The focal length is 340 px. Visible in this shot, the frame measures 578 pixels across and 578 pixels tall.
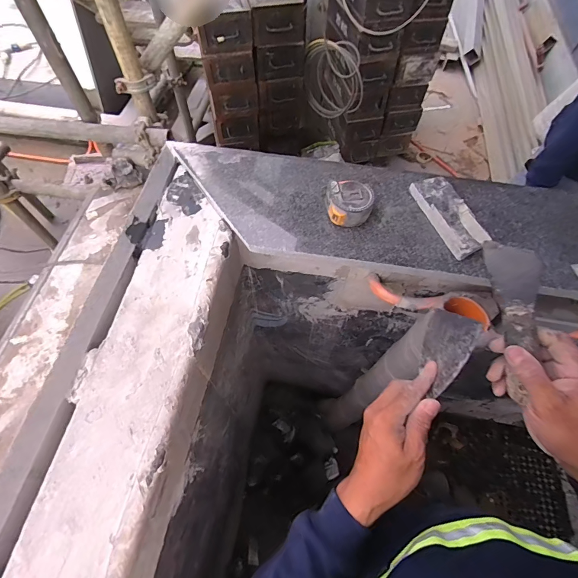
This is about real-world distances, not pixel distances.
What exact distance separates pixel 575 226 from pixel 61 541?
32.74 inches

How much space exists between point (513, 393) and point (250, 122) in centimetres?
171.5

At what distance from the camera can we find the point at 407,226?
0.545 metres

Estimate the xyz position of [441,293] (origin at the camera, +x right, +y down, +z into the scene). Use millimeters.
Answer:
(290, 9, 647)

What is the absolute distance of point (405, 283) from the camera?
0.640m

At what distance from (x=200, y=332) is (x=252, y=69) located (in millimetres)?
1480

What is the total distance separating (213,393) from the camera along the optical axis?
0.613 m

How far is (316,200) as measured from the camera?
1.868 ft

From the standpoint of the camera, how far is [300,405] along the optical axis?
135.2 cm

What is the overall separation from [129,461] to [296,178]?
1.592 feet

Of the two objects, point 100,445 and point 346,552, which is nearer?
point 346,552

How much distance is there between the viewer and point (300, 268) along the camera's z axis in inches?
25.97

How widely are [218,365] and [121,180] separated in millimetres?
789

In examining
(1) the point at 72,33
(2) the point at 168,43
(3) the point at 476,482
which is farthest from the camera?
(1) the point at 72,33

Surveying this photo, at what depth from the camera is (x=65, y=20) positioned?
6.226ft

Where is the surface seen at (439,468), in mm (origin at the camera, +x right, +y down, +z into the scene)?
(582, 695, 1315)

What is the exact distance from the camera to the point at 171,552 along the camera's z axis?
1.692 ft

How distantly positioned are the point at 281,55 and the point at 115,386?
160.3 centimetres

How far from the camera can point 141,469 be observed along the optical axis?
0.397 m

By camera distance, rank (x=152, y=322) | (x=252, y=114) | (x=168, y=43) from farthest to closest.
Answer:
(x=252, y=114), (x=168, y=43), (x=152, y=322)

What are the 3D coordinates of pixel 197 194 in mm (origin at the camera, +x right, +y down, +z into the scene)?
(-162, -169, 604)

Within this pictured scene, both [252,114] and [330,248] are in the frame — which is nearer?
[330,248]
